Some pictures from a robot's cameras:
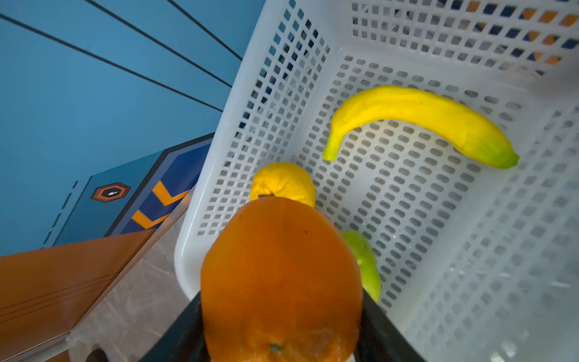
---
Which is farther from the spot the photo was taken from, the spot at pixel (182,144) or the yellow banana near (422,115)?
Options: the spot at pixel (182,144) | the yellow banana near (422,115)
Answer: the spot at pixel (182,144)
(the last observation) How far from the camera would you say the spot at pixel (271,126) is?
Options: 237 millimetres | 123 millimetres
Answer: 237 millimetres
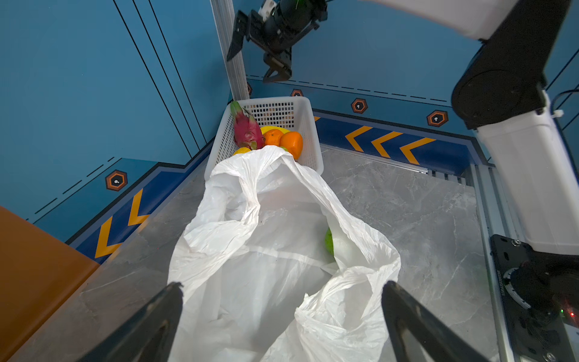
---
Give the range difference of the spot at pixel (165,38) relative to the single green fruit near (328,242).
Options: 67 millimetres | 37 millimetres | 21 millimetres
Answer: 67 millimetres
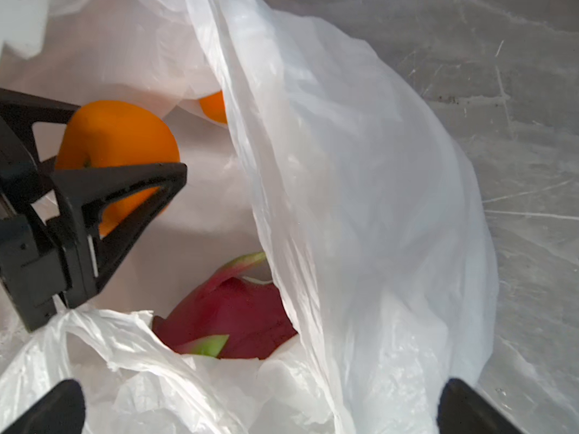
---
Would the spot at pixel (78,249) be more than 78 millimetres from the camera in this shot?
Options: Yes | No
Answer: Yes
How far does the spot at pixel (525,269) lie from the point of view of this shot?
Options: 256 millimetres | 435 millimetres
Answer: 256 millimetres
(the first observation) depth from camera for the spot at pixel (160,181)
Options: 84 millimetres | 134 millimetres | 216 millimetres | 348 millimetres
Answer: 348 millimetres
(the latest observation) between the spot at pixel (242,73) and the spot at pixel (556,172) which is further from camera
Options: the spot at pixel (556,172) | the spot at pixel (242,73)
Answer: the spot at pixel (556,172)
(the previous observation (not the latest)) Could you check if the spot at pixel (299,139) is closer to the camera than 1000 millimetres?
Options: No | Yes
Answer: Yes
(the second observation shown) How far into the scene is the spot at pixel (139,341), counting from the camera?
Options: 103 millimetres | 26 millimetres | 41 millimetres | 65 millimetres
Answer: 65 millimetres
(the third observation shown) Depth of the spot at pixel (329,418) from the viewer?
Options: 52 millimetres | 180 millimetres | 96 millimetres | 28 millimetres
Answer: 180 millimetres
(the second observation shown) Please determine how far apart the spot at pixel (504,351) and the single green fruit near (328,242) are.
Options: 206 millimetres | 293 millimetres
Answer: 293 millimetres
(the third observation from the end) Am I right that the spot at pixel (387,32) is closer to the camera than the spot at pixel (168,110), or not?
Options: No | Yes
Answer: Yes
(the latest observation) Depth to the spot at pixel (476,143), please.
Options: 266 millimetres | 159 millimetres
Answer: 266 millimetres
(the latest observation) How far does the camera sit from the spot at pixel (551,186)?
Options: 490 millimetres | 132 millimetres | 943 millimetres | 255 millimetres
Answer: 255 millimetres
